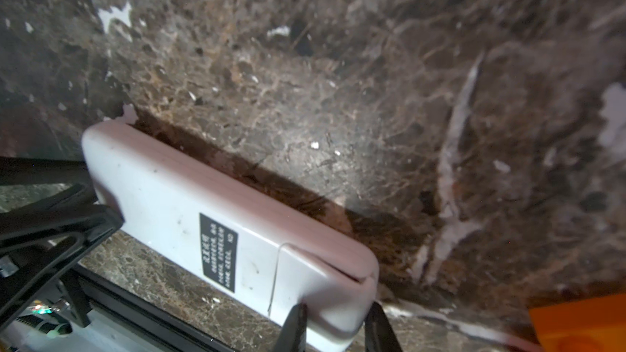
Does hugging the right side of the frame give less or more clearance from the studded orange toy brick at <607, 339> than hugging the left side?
less

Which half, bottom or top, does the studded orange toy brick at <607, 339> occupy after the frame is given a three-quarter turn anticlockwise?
bottom

